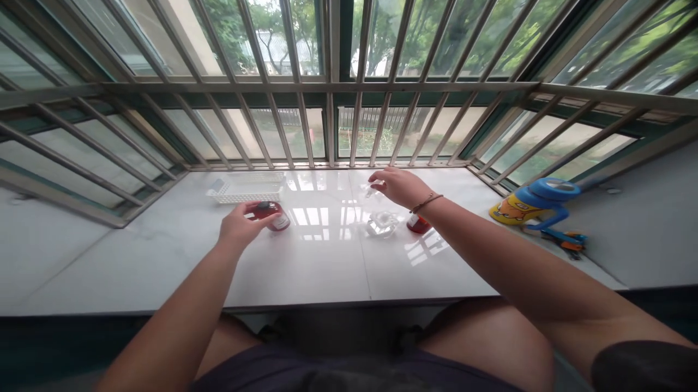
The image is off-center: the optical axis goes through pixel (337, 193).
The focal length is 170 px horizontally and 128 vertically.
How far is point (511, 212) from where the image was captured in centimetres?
55.2

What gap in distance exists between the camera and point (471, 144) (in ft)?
2.643

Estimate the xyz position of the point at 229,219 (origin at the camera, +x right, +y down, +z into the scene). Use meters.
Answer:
(-0.242, 0.076, 0.376)

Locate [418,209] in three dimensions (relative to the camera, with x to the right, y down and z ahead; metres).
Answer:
(0.147, 0.038, 0.310)

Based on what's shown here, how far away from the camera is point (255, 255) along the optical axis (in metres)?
0.488

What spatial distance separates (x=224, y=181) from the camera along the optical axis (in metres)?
0.686

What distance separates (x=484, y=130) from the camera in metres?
0.739

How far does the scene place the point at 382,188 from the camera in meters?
0.402

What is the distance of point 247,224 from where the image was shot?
38.2 centimetres

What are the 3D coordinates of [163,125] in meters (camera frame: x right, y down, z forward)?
(-0.678, -0.349, 0.652)

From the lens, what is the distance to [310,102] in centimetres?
61.9

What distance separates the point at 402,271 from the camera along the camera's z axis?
1.441 feet

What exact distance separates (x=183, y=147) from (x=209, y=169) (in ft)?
0.479
